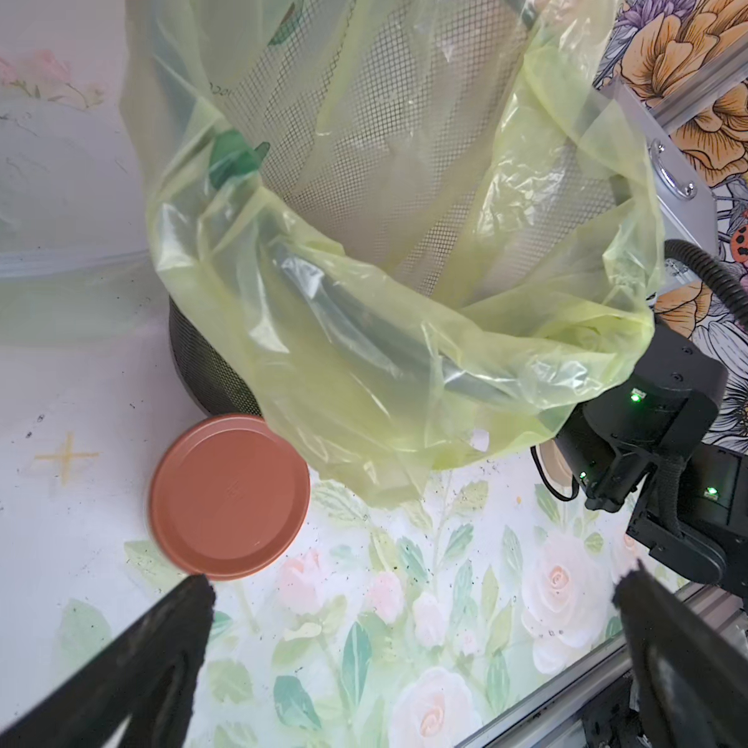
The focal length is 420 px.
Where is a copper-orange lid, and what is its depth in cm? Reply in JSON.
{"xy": [229, 494], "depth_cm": 22.1}
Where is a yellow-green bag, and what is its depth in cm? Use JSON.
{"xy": [399, 209], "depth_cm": 33.8}
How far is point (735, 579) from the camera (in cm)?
27.4
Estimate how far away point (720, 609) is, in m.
0.640
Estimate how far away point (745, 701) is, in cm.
6.2
